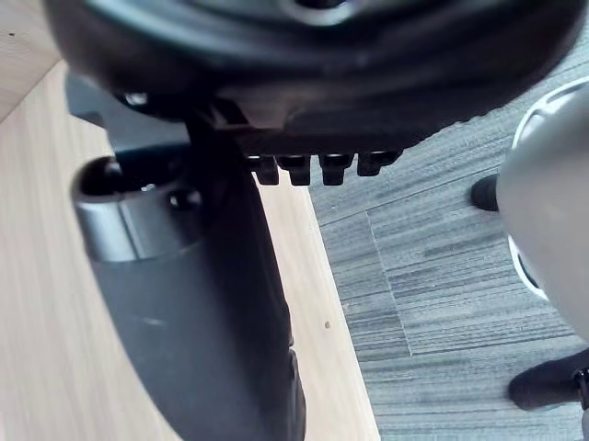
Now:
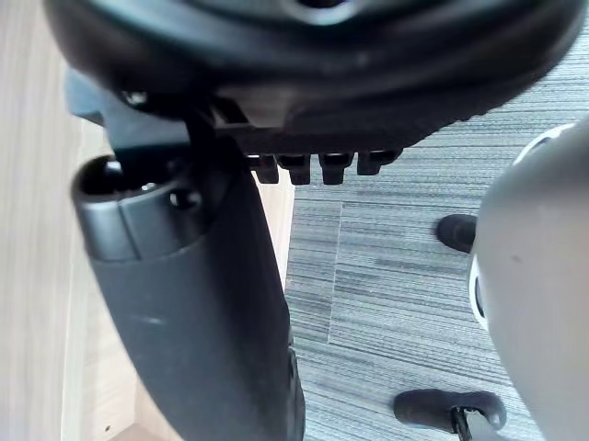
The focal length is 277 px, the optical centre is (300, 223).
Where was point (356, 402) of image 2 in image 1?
[469, 408]
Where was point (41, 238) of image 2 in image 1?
[119, 345]
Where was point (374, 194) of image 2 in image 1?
[393, 192]
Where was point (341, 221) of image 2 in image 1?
[373, 229]
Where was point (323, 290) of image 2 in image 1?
[384, 303]
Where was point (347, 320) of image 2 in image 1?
[421, 323]
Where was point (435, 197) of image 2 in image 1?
[455, 170]
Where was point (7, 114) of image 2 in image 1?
[53, 246]
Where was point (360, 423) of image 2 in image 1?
[482, 428]
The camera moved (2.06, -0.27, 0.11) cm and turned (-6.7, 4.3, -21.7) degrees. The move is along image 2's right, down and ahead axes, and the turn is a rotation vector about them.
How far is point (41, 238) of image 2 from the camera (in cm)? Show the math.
Match in image 1: (119, 345)
Lens distortion: small
With the camera's turn undone = (119, 345) rotated by (6.7, -4.3, 21.7) degrees = (66, 235)
Disparity in x = 66 - 41 = 25 px
Pixels from centre = 66 - 300 = -234 px
Depth = (focal length × move right - pixels from centre × move ahead) / disparity = (277 × 2.06 - (-234) × 0.11) / 25 = (570.62 - (-25.74)) / 25 = 596.36 / 25 = 23.9 cm
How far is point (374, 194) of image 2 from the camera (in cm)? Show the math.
Match in image 1: (393, 192)
Lens distortion: small
With the camera's turn undone = (393, 192) rotated by (6.7, -4.3, 21.7) degrees = (383, 193)
Disparity in x = 383 - 374 = 9 px, too small to triangulate
Depth ≈ 58.9 cm
